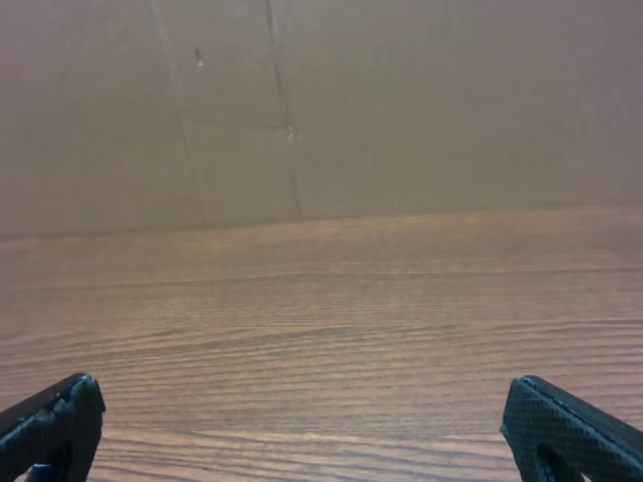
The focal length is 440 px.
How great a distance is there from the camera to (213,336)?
41.8 cm

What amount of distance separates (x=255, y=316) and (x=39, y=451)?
0.372 m

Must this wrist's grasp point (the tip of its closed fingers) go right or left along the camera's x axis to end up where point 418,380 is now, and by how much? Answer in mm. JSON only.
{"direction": "right", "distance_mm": 79}

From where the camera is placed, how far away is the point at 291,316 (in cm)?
43.5

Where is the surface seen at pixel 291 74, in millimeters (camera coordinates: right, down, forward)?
(-39, -213, 551)

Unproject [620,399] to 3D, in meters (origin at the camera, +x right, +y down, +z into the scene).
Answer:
(0.207, 0.110, 0.307)

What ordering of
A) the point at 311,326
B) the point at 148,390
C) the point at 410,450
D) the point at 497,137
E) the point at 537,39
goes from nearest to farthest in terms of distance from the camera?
1. the point at 410,450
2. the point at 148,390
3. the point at 311,326
4. the point at 537,39
5. the point at 497,137

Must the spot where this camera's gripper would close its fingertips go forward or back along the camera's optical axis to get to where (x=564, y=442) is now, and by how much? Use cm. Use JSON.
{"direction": "back", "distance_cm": 1.8}

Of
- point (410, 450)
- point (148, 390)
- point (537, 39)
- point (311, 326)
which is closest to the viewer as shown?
point (410, 450)

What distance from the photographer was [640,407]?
0.300 meters

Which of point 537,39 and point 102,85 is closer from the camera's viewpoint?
point 537,39

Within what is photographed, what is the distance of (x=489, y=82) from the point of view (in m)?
0.537

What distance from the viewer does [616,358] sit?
34.1 centimetres

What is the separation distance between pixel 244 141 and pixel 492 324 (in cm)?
39.3

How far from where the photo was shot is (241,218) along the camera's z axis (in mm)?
653

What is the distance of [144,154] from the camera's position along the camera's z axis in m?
0.619

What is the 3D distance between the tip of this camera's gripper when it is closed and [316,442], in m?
0.230

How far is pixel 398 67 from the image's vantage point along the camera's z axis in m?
0.538

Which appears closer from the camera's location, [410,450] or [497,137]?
[410,450]

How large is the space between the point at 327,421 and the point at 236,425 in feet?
0.222

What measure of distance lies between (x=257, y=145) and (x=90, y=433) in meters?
0.539

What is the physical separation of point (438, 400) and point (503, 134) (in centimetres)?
37.9

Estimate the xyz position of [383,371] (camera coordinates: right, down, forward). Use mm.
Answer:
(50, 105, 354)

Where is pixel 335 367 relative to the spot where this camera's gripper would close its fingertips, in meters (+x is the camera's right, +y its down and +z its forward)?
(0.016, 0.071, 0.269)

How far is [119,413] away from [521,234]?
1.542 feet

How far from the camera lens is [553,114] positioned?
0.547 meters

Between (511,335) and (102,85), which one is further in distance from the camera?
(102,85)
